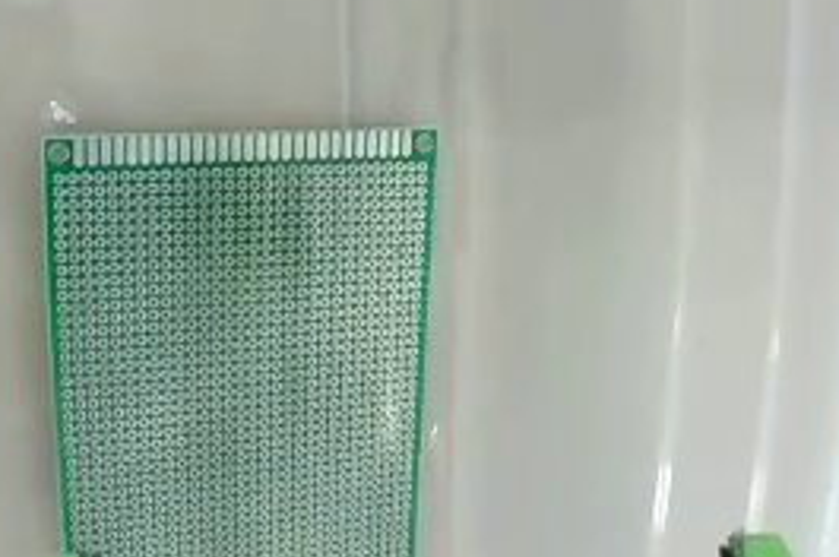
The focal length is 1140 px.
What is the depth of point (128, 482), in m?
0.231
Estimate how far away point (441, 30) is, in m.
0.234
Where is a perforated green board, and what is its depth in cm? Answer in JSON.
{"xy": [245, 387], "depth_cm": 23.6}
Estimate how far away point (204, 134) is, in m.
0.221
